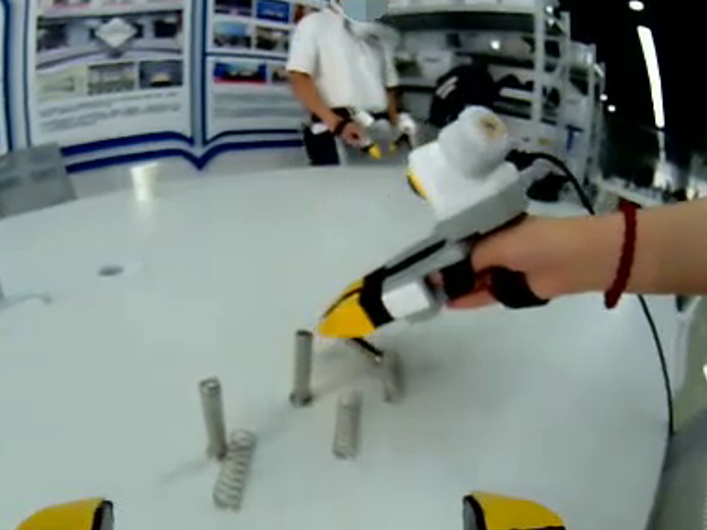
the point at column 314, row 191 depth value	98.5 centimeters
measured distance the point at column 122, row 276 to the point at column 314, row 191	61.5 centimeters
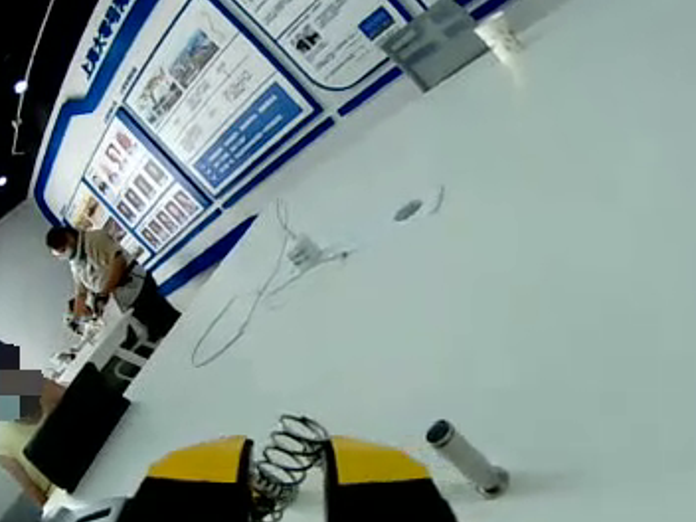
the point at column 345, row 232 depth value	60.0 centimeters
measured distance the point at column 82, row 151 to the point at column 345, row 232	356.6 centimeters
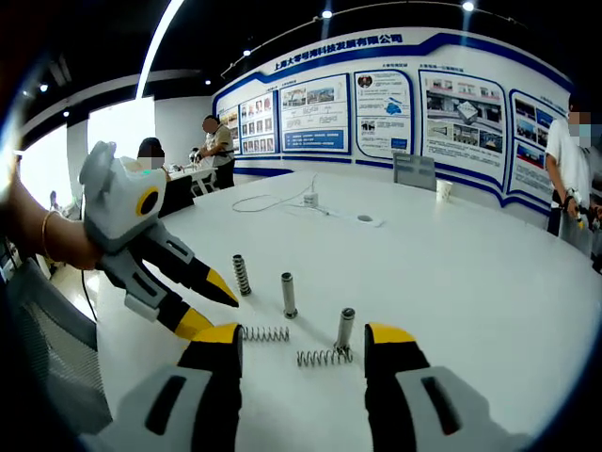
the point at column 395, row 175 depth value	160.3 centimeters
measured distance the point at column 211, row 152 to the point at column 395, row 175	209.8 centimeters
